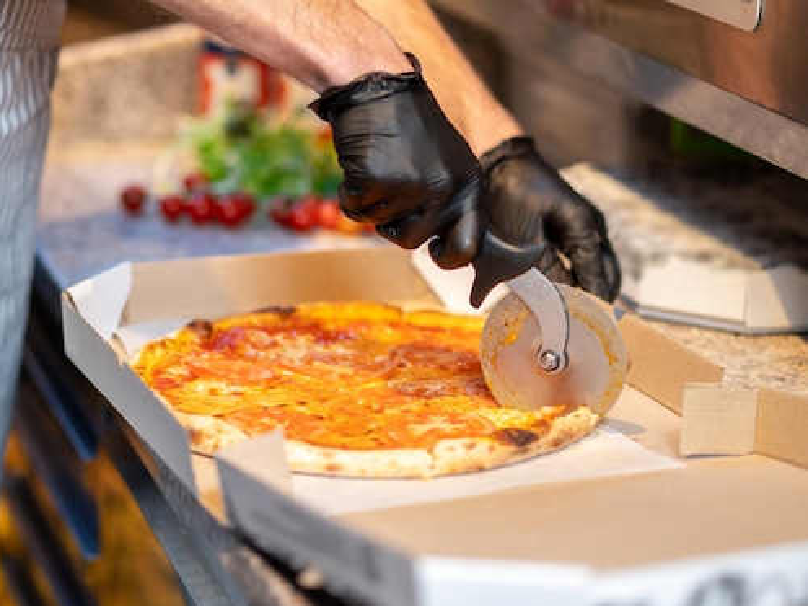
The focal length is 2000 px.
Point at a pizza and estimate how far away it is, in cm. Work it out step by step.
Pixel: (349, 390)
Edge pixels: (131, 360), (593, 425)
Size in the image = √((593 − 131)² + (425 − 360)²) = 467 px
Physical size ≈ 30.6 cm
Distance from the camera = focal length × physical size / size in the image = 2000 × 30.6 / 467 = 131.0 cm
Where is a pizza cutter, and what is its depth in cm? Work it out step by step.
Pixel: (544, 336)
Edge pixels: (481, 251), (605, 411)
Size in the image = √((605 − 481)² + (411 − 251)²) = 202 px
Physical size ≈ 12.7 cm
Distance from the camera = focal length × physical size / size in the image = 2000 × 12.7 / 202 = 125.7 cm
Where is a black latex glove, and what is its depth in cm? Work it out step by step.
Pixel: (406, 165)
Edge pixels: (352, 82), (469, 261)
Size in the image = √((469 − 352)² + (261 − 82)²) = 214 px
Physical size ≈ 13.0 cm
Distance from the camera = focal length × physical size / size in the image = 2000 × 13.0 / 214 = 121.5 cm
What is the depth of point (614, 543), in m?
1.049
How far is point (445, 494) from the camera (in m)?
1.138
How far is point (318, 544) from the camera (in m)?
0.994
